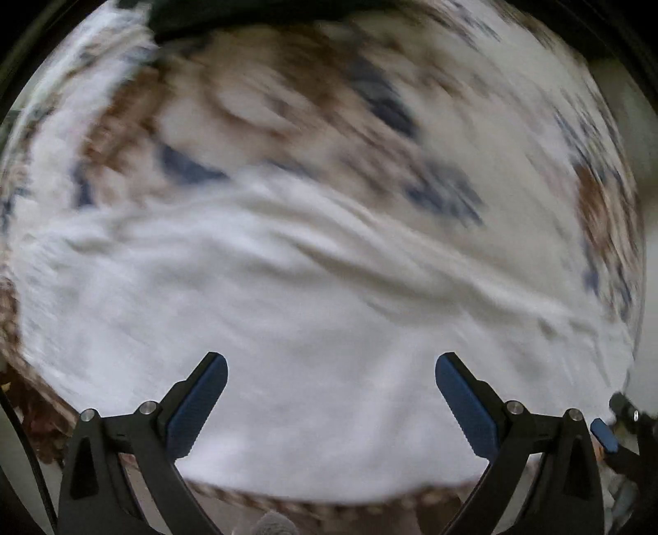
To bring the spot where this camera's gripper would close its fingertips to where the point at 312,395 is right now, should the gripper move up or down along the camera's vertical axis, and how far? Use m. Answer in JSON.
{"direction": "down", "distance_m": 0.071}

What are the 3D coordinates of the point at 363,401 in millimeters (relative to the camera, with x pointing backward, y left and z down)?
(-221, -30, 115)

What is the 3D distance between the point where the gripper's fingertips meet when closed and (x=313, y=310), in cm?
8.5

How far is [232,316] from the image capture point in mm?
208

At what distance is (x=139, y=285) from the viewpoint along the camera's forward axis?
0.196 meters

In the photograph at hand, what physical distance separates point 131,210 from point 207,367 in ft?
0.752

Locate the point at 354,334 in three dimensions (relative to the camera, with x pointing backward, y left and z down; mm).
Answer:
(-216, -20, 46)

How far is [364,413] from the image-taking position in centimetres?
22.1

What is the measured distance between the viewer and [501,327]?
0.225 metres

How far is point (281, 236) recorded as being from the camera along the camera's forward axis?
8.15 inches

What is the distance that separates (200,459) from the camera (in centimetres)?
20.3

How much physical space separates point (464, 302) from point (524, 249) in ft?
0.340

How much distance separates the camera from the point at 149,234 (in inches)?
7.81

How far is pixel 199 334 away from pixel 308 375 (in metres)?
0.107

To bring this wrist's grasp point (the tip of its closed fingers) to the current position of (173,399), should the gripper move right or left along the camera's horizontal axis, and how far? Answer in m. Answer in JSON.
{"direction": "left", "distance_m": 0.054}

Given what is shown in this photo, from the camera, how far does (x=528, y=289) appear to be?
0.734 ft

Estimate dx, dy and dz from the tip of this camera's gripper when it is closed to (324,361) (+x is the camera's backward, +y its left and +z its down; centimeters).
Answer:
(-8.5, 0.6, 3.6)

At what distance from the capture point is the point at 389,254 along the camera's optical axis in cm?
21.3

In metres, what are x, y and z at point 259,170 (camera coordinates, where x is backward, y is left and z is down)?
(-0.207, 0.067, -0.102)

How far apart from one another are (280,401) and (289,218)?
168mm

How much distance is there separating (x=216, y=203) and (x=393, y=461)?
0.326 meters

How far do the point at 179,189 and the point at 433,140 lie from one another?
10.31 inches
